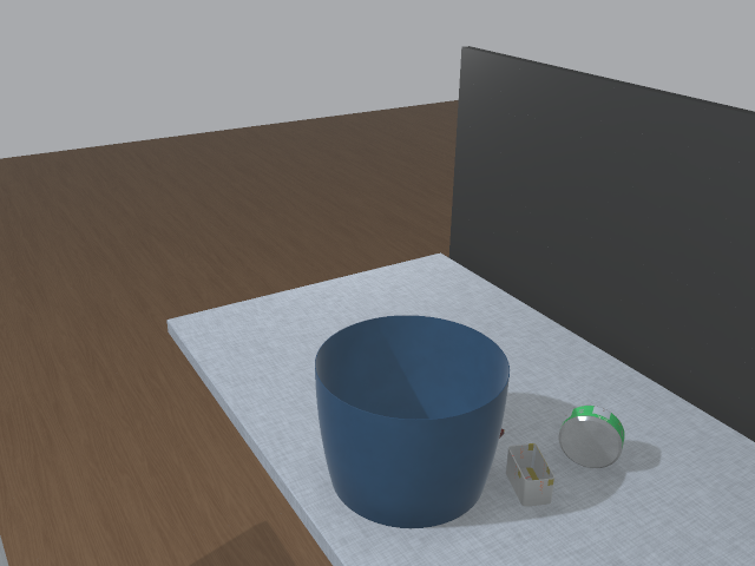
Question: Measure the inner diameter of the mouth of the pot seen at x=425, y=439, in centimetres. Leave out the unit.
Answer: 24.4

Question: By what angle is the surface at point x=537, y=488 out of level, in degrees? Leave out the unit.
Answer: 90

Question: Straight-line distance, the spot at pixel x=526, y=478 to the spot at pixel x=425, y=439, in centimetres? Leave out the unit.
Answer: 23.9

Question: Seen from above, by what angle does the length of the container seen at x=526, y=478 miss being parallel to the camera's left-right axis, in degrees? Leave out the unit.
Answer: 80

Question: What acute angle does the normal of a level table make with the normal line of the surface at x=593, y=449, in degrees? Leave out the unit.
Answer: 90

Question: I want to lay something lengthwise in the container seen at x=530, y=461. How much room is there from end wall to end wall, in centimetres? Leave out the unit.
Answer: 7.0

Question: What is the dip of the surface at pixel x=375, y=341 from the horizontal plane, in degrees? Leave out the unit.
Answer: 88

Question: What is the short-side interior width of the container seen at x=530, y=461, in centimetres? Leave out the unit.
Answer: 3.8

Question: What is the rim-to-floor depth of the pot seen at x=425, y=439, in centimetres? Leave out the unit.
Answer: 17.5

